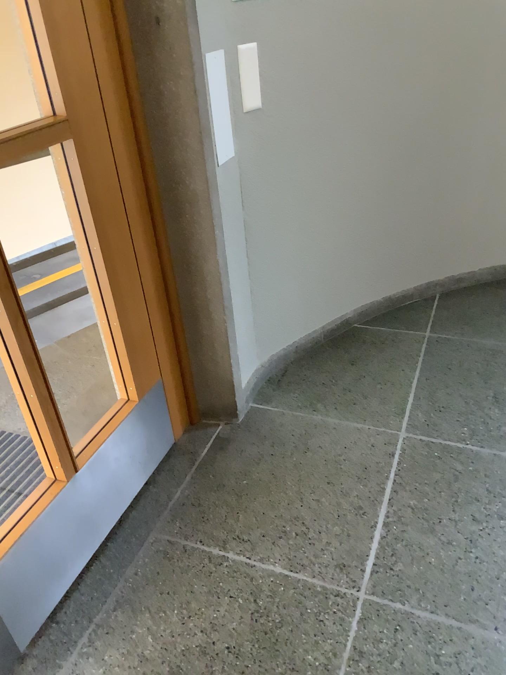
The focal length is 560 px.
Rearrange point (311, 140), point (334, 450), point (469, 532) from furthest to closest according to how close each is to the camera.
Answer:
point (311, 140) > point (334, 450) > point (469, 532)

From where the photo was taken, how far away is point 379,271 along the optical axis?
9.12 feet

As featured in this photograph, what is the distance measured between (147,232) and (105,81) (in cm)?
46

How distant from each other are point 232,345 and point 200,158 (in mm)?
679

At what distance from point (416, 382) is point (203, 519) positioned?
1.08 meters

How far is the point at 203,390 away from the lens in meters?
2.17

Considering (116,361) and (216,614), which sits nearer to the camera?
(216,614)

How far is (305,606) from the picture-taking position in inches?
60.3

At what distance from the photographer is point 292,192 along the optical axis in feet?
7.37

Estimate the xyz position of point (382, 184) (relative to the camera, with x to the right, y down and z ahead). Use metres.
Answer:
(0.59, -0.66, 2.54)

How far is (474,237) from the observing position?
293 centimetres

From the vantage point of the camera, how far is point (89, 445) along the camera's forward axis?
167 cm

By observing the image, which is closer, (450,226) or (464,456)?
(464,456)

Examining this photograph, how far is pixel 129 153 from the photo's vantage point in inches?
65.4

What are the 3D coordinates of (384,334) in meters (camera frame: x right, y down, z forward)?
(0.64, 0.02, 2.69)

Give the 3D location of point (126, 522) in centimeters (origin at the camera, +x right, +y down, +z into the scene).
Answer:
(-41, 63, 185)

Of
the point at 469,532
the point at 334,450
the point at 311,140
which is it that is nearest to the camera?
the point at 469,532

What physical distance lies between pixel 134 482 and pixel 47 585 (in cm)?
45

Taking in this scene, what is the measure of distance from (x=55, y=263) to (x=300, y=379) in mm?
1256

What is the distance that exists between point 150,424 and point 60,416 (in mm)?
549

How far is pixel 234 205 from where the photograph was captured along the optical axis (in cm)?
203

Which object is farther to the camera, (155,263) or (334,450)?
(334,450)

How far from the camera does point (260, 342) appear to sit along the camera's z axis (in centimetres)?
242
